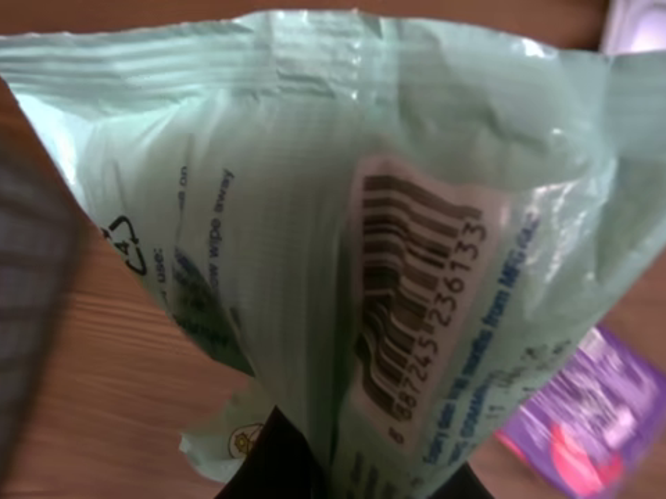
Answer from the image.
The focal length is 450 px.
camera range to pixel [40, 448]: 392 mm
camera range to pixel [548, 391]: 340 mm
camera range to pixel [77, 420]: 396 mm
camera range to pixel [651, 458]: 385 mm
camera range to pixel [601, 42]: 446 mm
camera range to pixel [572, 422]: 335 mm
